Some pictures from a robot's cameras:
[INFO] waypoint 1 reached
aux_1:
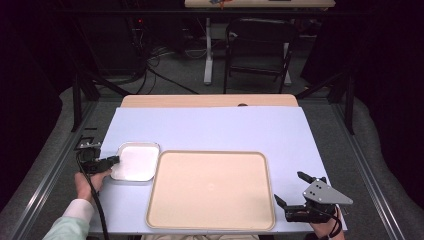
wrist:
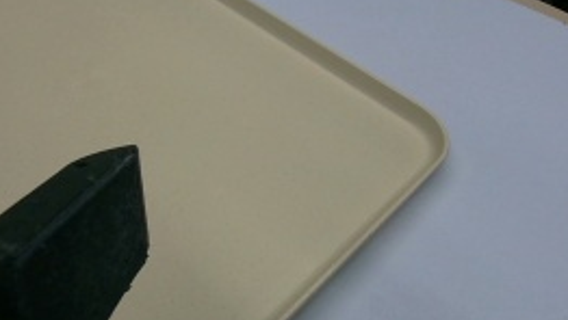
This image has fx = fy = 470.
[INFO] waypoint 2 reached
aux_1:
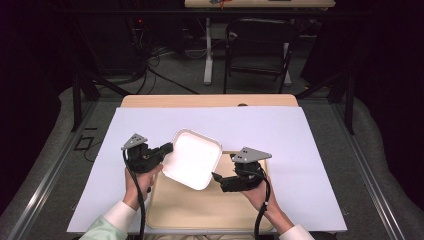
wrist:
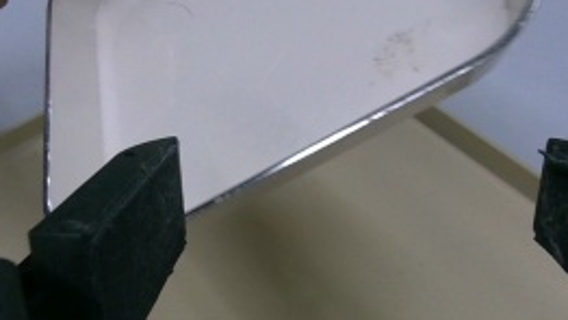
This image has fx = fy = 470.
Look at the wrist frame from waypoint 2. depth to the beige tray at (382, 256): 21.6 cm
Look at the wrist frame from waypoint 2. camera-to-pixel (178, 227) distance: 9.4 cm
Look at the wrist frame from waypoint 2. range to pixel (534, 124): 25.5 cm
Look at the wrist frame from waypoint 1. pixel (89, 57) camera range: 30.0 cm
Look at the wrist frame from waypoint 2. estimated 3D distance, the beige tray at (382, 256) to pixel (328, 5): 11.6 cm
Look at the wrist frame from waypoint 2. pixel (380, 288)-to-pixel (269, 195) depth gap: 3.8 cm
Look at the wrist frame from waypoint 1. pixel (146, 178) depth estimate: 24.0 cm
